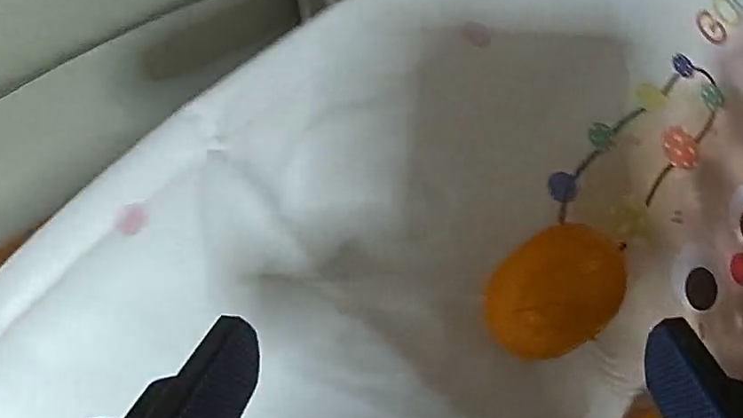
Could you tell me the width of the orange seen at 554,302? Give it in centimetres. 4.6 cm.
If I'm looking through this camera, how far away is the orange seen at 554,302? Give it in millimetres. 148 mm.
